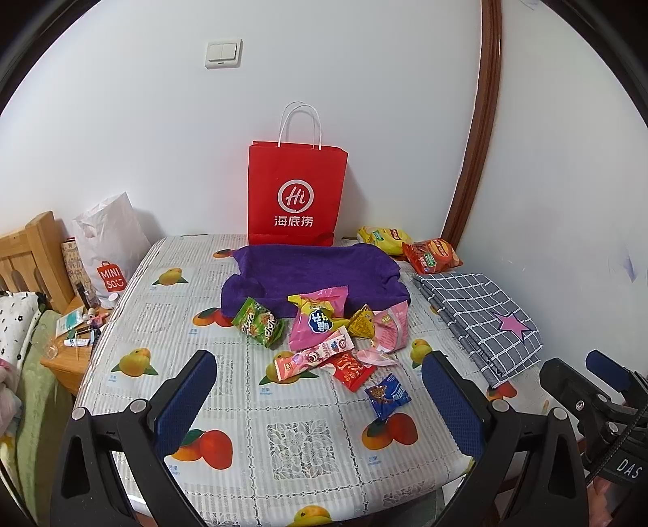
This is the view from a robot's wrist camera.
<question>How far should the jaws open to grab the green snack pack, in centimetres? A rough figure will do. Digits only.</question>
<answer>5</answer>
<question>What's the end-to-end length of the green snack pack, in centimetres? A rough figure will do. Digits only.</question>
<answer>8</answer>
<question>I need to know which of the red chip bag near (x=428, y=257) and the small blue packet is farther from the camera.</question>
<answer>red chip bag</answer>
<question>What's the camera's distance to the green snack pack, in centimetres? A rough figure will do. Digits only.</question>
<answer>38</answer>
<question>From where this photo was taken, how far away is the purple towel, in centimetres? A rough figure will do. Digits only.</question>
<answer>55</answer>
